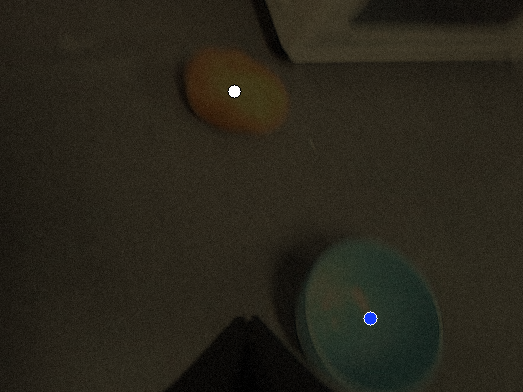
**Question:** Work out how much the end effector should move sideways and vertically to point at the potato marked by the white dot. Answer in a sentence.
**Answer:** Adjust 11 mm to the left and 21 mm up.

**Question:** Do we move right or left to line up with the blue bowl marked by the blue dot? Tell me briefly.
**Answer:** Looks like right.

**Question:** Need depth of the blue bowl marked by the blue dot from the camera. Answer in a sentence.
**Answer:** I'd estimate 453 mm.

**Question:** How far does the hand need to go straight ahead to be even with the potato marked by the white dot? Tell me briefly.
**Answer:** 347 mm.

